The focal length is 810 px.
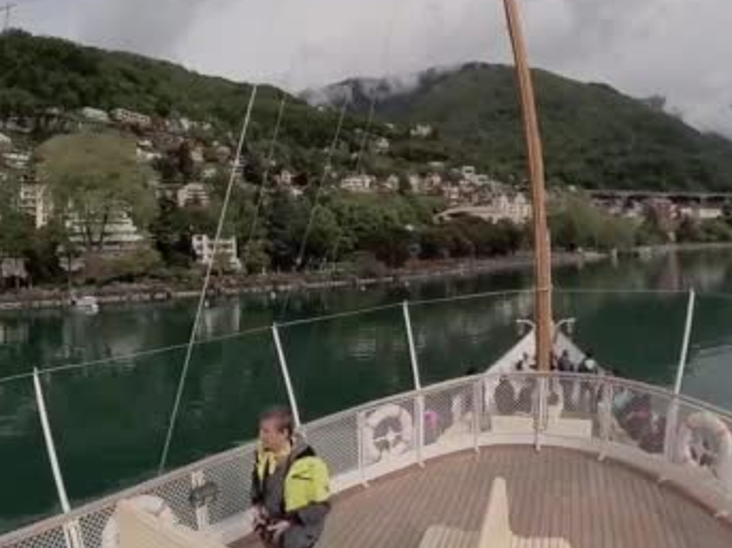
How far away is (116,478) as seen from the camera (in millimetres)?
24114

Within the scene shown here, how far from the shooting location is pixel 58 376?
41.0 m

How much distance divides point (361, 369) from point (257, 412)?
29.5ft

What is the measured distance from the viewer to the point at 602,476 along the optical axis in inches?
267

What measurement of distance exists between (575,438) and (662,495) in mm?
1309

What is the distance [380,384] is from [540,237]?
27895 millimetres

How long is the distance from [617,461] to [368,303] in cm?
6711

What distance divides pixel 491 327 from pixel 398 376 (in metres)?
14.9

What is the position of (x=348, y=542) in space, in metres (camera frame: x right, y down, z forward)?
(-0.12, 1.74, 5.26)

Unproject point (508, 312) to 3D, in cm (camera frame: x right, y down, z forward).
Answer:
(1033, 282, 6077)

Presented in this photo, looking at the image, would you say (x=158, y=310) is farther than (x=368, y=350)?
Yes

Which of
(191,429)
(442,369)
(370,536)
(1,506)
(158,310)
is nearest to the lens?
(370,536)

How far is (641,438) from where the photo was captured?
23.0 ft

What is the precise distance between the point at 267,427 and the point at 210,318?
2436 inches

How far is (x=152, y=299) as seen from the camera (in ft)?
247

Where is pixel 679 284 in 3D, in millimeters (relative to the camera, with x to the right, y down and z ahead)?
(30395, 1035, 82980)

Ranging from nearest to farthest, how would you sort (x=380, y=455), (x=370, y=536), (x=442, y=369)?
(x=370, y=536) < (x=380, y=455) < (x=442, y=369)

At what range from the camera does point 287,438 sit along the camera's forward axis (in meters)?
3.87

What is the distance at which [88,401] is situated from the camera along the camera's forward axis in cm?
3393

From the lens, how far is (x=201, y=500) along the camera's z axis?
4.89m

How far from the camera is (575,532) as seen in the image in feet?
18.2

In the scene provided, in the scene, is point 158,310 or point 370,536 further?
point 158,310

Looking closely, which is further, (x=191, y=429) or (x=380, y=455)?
(x=191, y=429)
